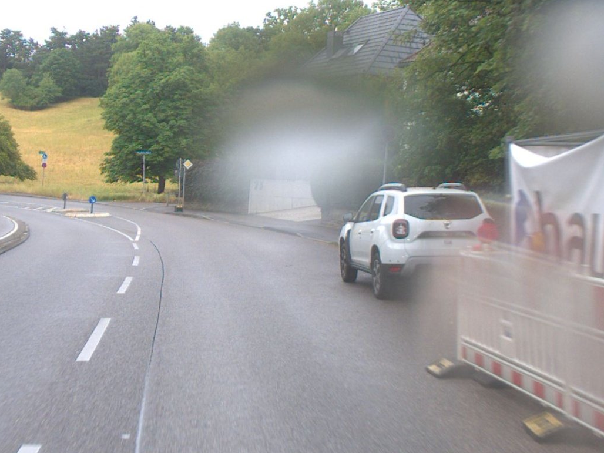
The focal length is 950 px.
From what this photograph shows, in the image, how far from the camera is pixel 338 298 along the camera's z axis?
570 inches

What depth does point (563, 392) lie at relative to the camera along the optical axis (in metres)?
6.73

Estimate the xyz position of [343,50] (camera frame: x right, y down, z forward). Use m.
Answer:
(2.57, -10.49, 59.40)

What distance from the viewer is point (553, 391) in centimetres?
685

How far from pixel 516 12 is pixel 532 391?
28.1 ft

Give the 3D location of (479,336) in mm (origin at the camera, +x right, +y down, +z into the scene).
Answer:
(1494, 885, 8287)

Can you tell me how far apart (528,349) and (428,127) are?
1854 centimetres

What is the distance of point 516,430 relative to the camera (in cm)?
676

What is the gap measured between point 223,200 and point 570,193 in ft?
160

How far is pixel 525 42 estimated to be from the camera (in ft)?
49.0

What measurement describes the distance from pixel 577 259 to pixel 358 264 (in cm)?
1010

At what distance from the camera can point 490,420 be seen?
23.1 ft

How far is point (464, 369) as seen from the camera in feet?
27.5

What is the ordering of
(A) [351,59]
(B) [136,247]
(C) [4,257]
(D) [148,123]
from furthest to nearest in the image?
1. (D) [148,123]
2. (A) [351,59]
3. (B) [136,247]
4. (C) [4,257]

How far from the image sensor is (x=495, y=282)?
7826 millimetres

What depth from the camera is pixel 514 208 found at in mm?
8234

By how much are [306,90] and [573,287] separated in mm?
52976

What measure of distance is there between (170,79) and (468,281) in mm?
70864

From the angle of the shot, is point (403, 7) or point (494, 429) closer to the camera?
point (494, 429)

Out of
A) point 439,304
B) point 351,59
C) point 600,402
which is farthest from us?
point 351,59

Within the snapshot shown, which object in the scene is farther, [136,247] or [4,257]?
[136,247]

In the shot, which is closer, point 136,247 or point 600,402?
point 600,402

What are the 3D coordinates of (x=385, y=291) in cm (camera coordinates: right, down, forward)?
(123, 93, 1447)
